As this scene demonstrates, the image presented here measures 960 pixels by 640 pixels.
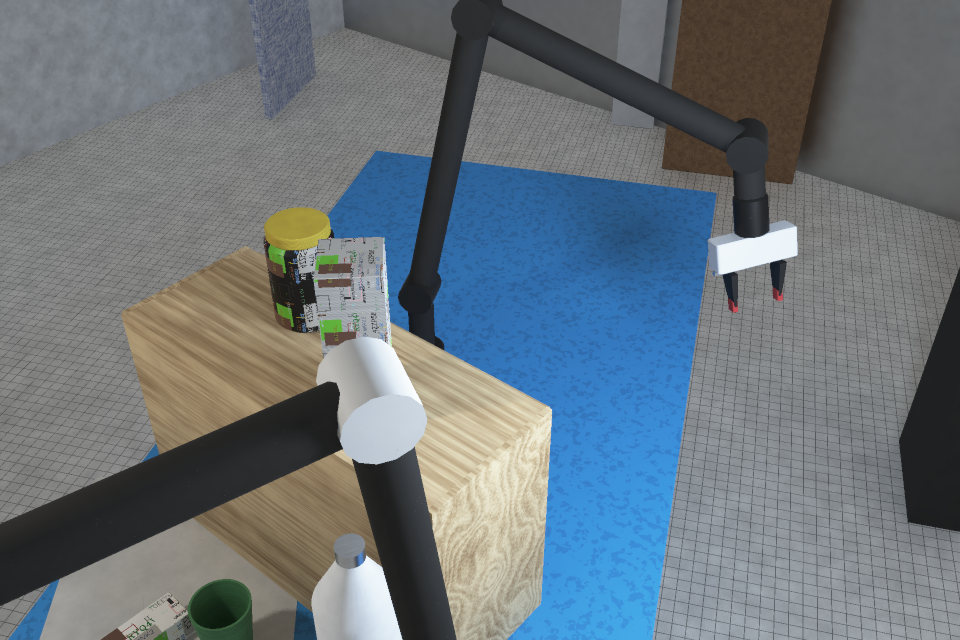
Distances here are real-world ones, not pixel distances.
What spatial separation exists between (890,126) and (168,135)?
275.2 cm

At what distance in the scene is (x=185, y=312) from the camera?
120.3 centimetres

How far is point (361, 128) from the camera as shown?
4.04 meters

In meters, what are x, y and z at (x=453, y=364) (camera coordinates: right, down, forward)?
(-0.030, 0.051, 1.122)

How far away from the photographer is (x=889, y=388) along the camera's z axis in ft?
8.98

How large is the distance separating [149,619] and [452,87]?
2.553 feet

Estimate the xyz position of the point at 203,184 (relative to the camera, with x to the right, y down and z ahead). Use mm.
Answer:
(-1029, -504, 3666)

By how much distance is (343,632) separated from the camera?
953 millimetres

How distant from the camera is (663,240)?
1954mm

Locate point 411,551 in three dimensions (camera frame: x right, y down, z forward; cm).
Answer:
(-5.4, 18.2, 77.5)

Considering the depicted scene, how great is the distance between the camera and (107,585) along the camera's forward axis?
1.28 m

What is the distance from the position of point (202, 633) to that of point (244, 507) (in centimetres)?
16.4

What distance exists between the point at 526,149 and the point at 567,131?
23.5 centimetres

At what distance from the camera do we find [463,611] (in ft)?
3.56

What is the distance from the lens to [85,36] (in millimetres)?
3863

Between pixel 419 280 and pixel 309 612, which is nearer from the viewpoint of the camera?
pixel 309 612

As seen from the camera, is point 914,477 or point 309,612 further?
point 914,477

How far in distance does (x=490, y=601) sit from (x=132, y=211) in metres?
2.78

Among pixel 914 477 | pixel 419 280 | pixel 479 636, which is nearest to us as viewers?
pixel 479 636

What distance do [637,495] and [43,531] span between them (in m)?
0.95

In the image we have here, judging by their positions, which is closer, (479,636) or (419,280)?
(479,636)

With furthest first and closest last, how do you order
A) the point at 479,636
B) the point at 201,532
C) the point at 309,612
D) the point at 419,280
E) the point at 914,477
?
the point at 914,477 → the point at 419,280 → the point at 201,532 → the point at 309,612 → the point at 479,636

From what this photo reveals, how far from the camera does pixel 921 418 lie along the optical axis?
2367 millimetres
